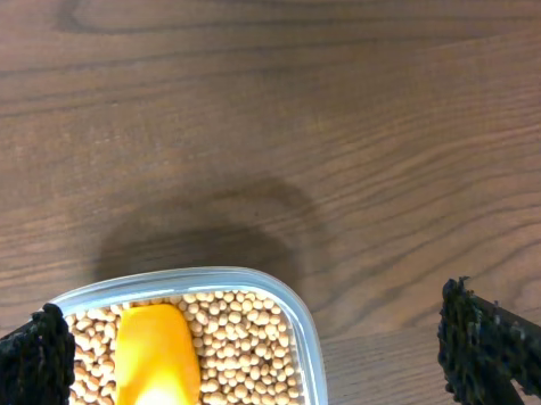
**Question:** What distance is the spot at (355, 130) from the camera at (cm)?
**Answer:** roughly 26.2 cm

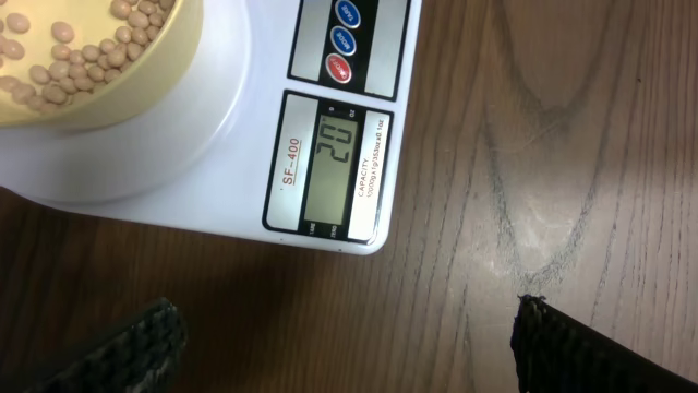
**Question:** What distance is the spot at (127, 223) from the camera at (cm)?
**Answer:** roughly 18.3 cm

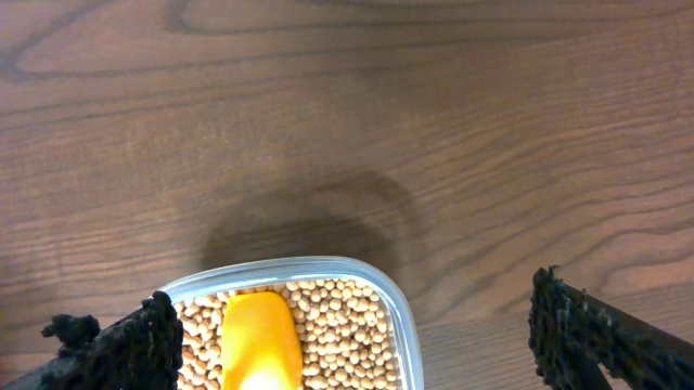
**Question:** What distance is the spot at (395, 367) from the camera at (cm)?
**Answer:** roughly 20.8 cm

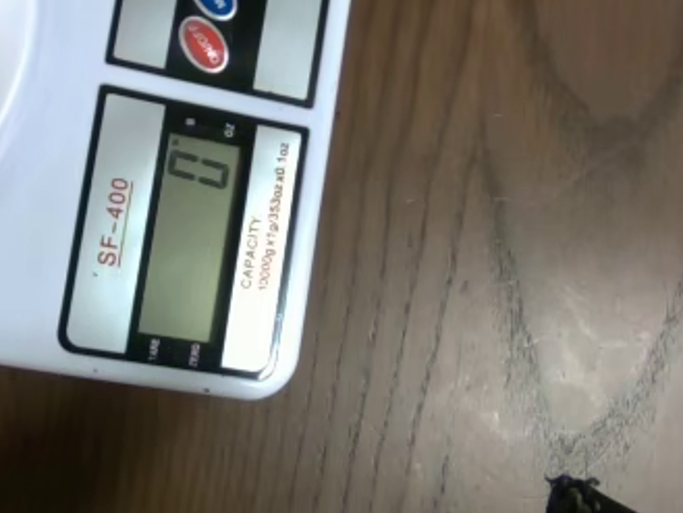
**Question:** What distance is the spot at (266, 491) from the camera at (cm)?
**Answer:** roughly 18.5 cm

